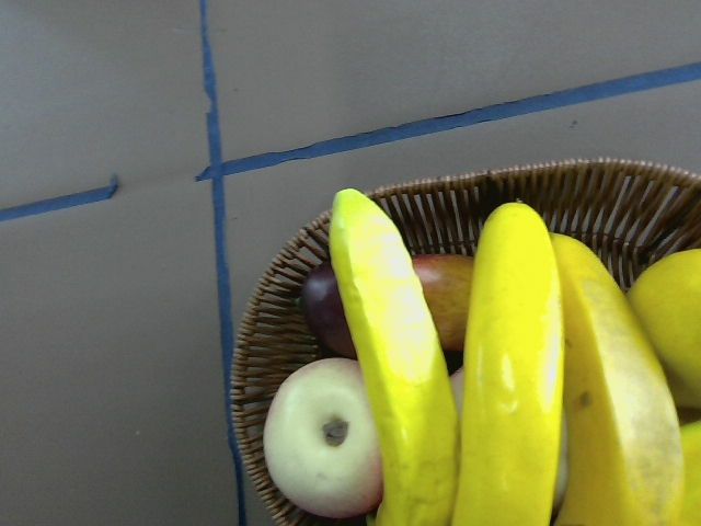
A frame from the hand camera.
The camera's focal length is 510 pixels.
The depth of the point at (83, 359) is 39 cm.
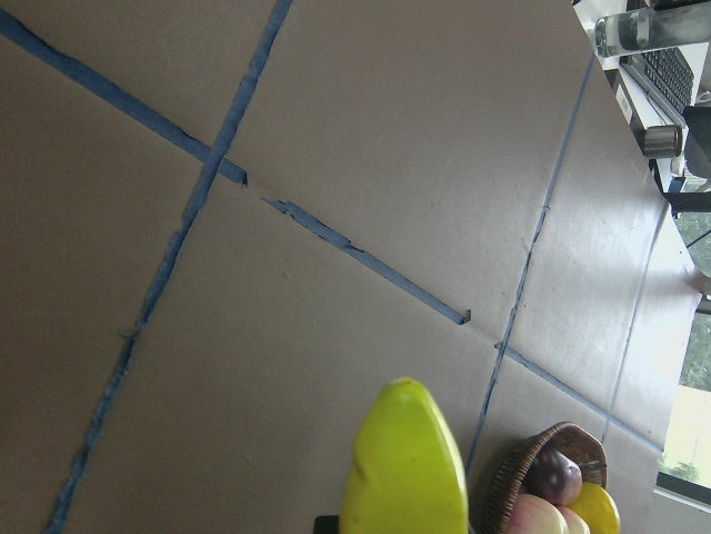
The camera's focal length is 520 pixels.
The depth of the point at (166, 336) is 30 cm.
